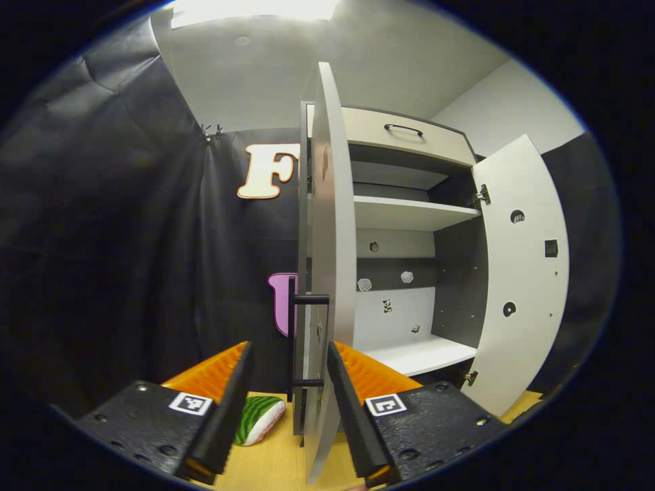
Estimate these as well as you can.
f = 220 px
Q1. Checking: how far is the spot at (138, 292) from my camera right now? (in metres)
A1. 0.507 metres.

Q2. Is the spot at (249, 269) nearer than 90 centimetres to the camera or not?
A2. Yes

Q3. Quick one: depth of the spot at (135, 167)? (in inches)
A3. About 18.4 inches.

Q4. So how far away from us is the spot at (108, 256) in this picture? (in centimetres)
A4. The depth is 37.7 centimetres.

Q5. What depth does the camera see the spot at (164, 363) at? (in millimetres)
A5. Roughly 530 millimetres.

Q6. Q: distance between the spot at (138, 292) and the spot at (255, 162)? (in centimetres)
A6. Estimated: 69.3 centimetres.

